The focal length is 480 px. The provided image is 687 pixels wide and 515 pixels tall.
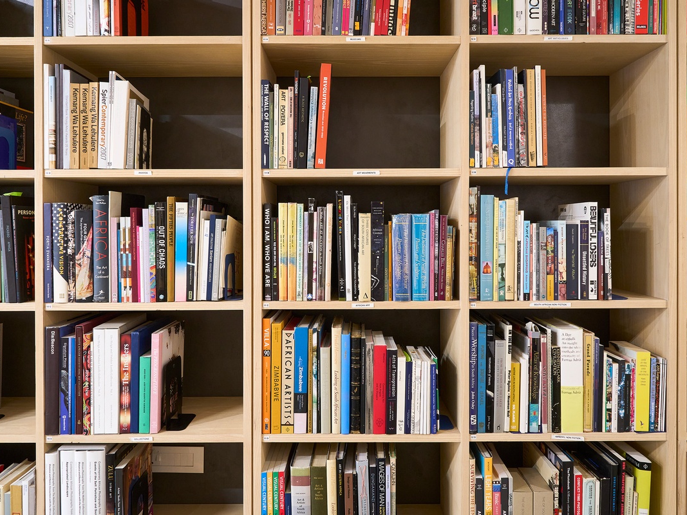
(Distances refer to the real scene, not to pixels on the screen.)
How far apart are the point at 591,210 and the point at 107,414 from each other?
5.59 ft

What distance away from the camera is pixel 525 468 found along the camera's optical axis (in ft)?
5.83

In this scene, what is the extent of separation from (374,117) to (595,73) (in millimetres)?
883

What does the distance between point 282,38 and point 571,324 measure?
1.42 metres

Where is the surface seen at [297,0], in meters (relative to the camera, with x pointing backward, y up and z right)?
(-1.57, 0.85, -0.15)

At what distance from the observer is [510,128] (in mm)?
1556

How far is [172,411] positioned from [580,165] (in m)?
1.81

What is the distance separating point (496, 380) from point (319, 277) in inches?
26.3

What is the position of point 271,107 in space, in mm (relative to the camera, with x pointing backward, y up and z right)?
(-1545, 488, -234)

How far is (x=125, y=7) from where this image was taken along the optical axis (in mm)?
1611

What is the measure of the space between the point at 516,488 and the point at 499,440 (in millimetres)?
194

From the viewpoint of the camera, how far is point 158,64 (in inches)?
69.5

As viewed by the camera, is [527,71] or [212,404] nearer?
[527,71]

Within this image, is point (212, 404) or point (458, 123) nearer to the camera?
point (458, 123)

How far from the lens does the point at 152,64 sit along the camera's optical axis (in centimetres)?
176

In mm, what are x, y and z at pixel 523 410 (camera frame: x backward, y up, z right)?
(-1566, -500, 587)

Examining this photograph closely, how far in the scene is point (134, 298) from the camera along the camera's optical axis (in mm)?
1568

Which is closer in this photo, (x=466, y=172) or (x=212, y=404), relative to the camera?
(x=466, y=172)

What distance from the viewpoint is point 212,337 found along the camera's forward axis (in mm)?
1967

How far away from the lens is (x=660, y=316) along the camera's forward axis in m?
1.61

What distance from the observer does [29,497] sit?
5.08ft
